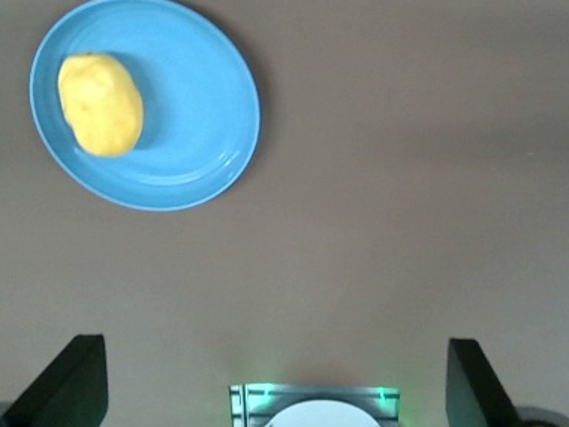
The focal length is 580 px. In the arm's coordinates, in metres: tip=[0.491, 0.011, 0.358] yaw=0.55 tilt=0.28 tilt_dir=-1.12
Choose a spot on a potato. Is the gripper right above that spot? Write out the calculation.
Potato: pixel (101, 105)
Going straight down, the gripper lands at: (315, 48)
Offset right in the image ≈ -0.171 m
Offset up in the image ≈ -0.035 m
Image right, in the arm's axes = (cos(yaw), sin(yaw)) = (cos(0.55), sin(0.55)) = (0.853, 0.523)
Image up, in the arm's axes = (-sin(yaw), cos(yaw)) = (-0.523, 0.853)
Move = offset right * image right + offset up * image up = -0.171 * (0.853, 0.523) + (-0.035) * (-0.523, 0.853) = (-0.128, -0.119) m
Target = tip + move = (0.491, 0.011) + (-0.128, -0.119) = (0.363, -0.108) m
Length of the move = sqrt((-0.128)^2 + (-0.119)^2) = 0.175 m
Lined up (within 0.02 m)? 0.175 >= 0.02, so no
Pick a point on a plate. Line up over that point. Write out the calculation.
Plate: pixel (199, 123)
Going straight down, the gripper lands at: (315, 48)
Offset right in the image ≈ -0.104 m
Offset up in the image ≈ -0.068 m
Image right, in the arm's axes = (cos(yaw), sin(yaw)) = (cos(0.55), sin(0.55)) = (0.853, 0.523)
Image up, in the arm's axes = (-sin(yaw), cos(yaw)) = (-0.523, 0.853)
Move = offset right * image right + offset up * image up = -0.104 * (0.853, 0.523) + (-0.068) * (-0.523, 0.853) = (-0.053, -0.112) m
Target = tip + move = (0.491, 0.011) + (-0.053, -0.112) = (0.438, -0.101) m
Length of the move = sqrt((-0.053)^2 + (-0.112)^2) = 0.124 m
Already lined up (within 0.02 m)? 0.124 >= 0.02, so no
